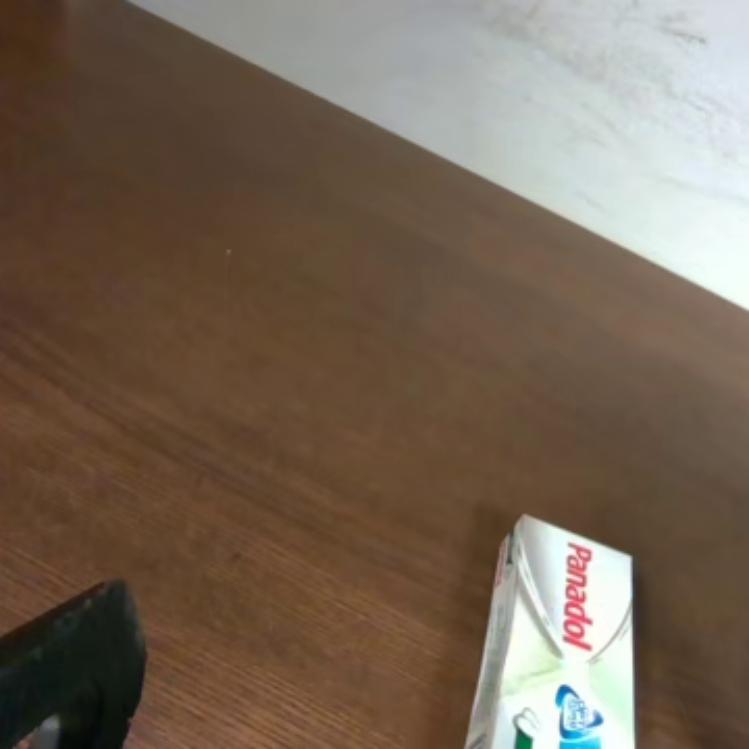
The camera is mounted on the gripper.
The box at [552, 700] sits 149 millimetres from the gripper's fingertips.
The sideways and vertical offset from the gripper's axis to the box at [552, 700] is 26 millimetres right and 122 millimetres down.
